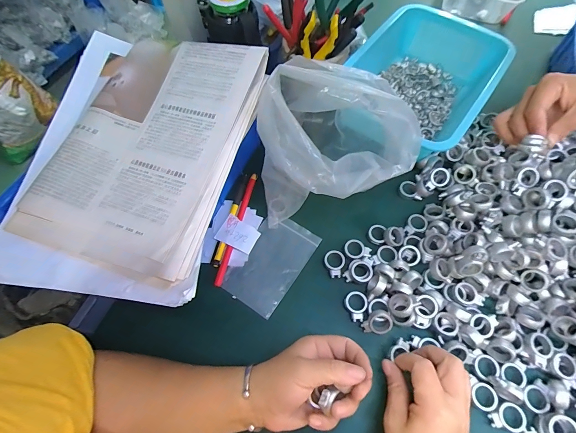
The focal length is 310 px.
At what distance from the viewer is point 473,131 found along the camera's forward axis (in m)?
0.445

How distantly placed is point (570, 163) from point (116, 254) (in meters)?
0.519

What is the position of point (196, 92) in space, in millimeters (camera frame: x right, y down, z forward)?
(-106, -144, 354)

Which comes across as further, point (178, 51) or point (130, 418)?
point (178, 51)

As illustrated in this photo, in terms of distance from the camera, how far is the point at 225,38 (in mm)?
393

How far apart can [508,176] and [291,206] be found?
11.07 inches

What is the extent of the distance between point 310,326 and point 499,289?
0.224m

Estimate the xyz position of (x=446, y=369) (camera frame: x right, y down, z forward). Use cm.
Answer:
(14.9, 14.3, 28.7)

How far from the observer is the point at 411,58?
548 mm

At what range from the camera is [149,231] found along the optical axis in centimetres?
30.7

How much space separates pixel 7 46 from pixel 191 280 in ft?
6.917

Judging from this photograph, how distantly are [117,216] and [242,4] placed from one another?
0.949 feet

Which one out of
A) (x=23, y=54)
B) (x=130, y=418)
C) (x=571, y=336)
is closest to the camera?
(x=130, y=418)

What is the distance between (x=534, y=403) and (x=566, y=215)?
0.686 ft

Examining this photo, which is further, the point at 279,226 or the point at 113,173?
the point at 279,226

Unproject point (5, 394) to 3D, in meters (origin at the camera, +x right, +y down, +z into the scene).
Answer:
(-0.168, 0.106, 0.181)

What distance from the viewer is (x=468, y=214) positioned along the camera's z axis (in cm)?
38.3

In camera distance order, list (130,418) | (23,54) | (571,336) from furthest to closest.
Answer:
(23,54) → (571,336) → (130,418)

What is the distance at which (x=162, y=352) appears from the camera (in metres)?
0.348

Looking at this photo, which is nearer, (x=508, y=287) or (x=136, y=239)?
(x=136, y=239)

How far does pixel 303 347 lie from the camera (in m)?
0.297

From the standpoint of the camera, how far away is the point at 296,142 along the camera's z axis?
30.6 cm

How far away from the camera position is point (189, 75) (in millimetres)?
363
